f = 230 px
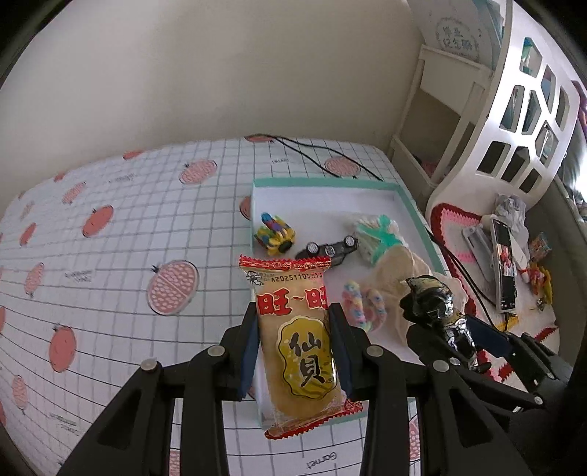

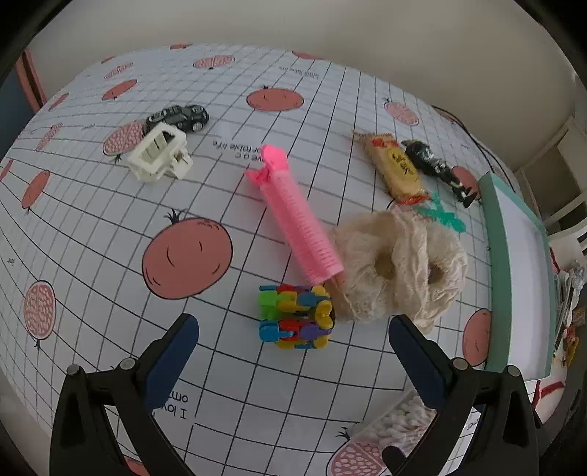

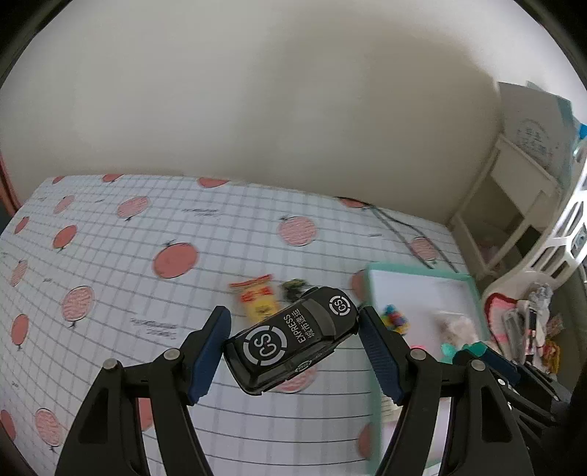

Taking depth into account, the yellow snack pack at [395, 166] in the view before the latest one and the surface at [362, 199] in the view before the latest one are 1.8 in apart.
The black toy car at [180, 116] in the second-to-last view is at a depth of 6.8 in.
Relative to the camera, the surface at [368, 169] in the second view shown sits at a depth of 8.3 in.
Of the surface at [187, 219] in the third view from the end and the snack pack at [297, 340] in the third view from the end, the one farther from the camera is the surface at [187, 219] in the third view from the end.
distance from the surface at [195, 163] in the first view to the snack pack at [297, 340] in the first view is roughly 14.9 in
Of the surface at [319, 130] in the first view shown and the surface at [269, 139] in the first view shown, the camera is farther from the surface at [319, 130] in the first view shown.
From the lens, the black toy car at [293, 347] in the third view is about 3.5 in away.
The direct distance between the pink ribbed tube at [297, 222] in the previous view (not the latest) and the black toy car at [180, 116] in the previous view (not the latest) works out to 6.4 in.
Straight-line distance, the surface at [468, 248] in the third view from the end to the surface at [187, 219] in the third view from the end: 18.7 in.
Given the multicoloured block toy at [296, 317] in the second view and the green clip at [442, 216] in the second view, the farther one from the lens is the green clip.
